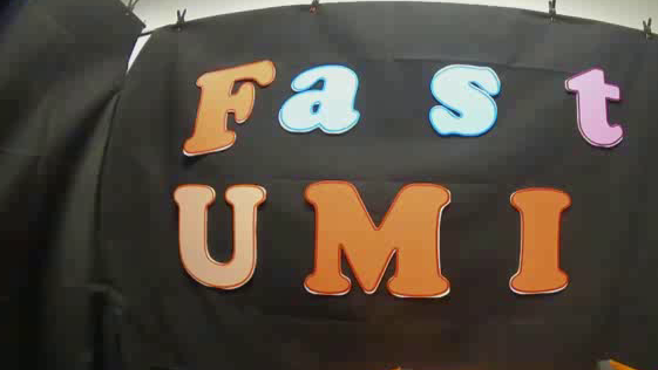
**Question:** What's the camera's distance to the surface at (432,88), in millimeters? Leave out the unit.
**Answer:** 1102

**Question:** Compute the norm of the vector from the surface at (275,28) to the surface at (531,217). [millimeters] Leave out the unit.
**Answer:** 1171

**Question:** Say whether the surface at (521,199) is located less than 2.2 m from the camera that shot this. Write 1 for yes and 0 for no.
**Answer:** 1

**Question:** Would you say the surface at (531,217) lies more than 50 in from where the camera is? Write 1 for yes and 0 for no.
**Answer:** 0

